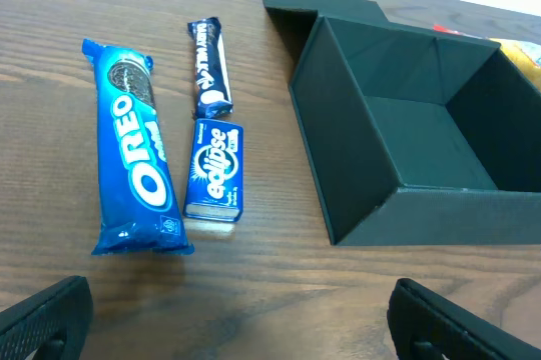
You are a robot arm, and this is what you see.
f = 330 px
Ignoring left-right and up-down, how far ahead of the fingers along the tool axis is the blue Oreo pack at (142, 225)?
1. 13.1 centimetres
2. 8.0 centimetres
2.
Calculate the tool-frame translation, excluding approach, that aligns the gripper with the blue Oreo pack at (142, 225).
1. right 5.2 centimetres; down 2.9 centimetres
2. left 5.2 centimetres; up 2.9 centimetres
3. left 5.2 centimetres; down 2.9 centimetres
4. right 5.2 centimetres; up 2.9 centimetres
3.
